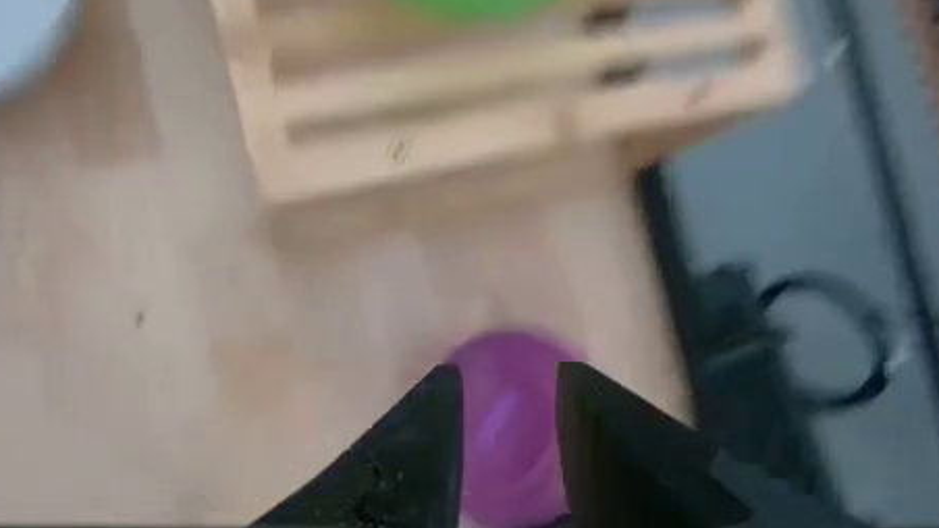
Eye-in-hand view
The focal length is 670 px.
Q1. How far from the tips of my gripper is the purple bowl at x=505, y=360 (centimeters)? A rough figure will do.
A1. 33

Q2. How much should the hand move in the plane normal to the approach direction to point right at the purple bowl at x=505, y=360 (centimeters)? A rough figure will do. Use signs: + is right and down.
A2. [3, 15]

